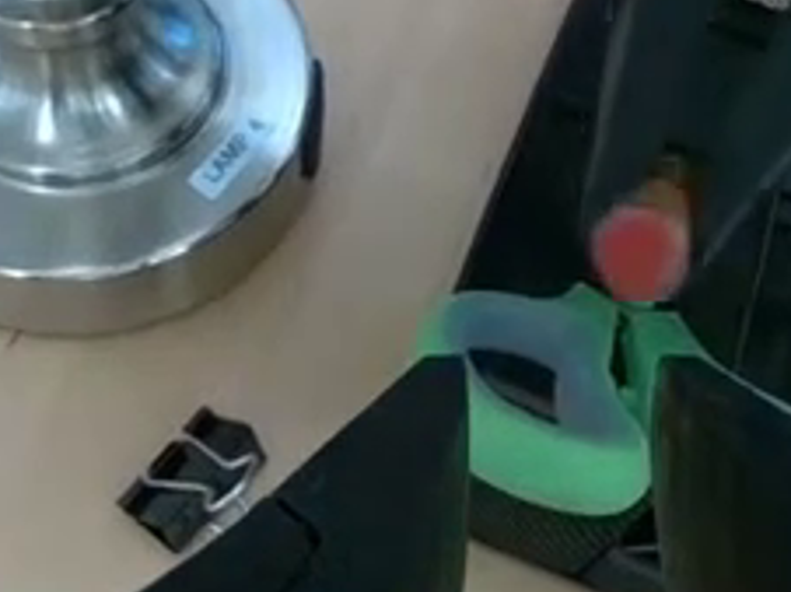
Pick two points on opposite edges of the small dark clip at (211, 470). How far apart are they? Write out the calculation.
Real size ≈ 3.4 cm
Edges: (155, 533), (249, 429)
Size in pixels = √((249 - 155)² + (533 - 429)²) = 140 px
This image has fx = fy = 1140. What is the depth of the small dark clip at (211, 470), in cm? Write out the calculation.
Distance from the camera = focal length × real size / size in pixels = 1140 × 3.4 / 140 = 27.7 cm
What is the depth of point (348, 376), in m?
0.302
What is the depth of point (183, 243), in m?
0.282
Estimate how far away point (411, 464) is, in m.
0.083
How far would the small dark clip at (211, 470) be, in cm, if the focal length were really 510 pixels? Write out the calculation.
Distance from the camera = focal length × real size / size in pixels = 510 × 3.4 / 140 = 12.4 cm
